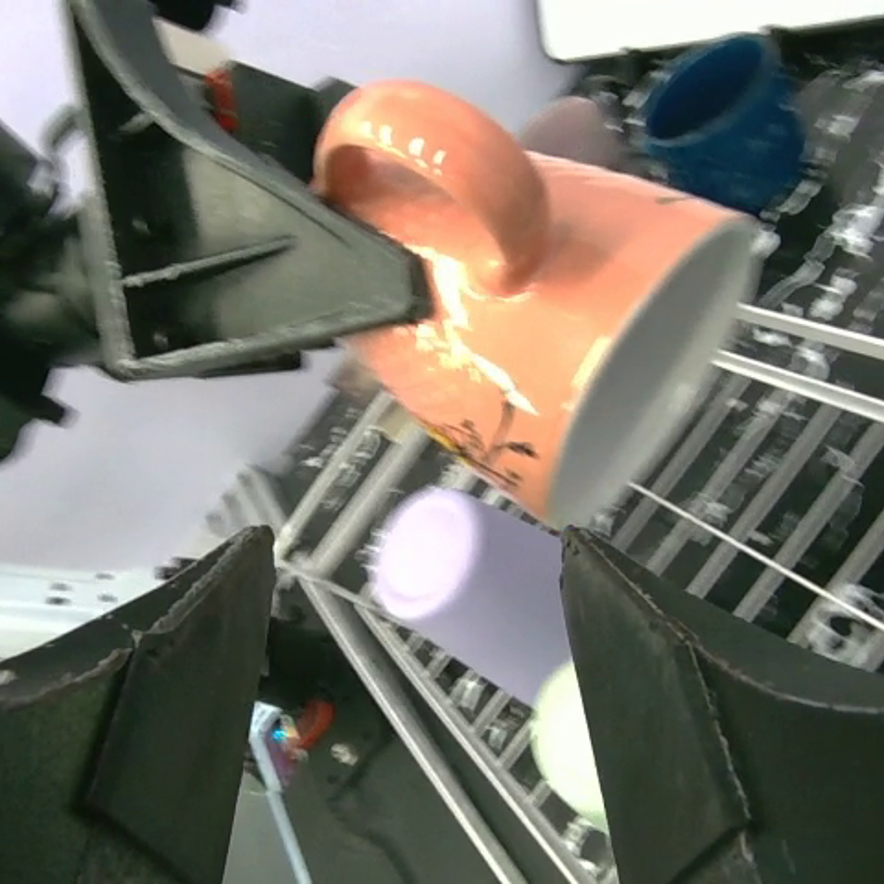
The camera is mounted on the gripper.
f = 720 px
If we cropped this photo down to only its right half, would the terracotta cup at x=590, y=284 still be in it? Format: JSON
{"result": "yes"}

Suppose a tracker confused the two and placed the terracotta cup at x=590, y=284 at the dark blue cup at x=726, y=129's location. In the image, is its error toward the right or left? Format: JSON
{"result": "right"}

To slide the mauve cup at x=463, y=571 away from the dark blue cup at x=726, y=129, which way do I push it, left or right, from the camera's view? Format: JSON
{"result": "left"}

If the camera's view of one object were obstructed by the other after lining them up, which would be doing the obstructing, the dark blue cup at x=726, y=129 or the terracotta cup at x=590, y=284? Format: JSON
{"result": "the terracotta cup"}

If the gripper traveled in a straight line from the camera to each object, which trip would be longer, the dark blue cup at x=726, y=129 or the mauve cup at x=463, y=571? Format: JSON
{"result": "the dark blue cup"}

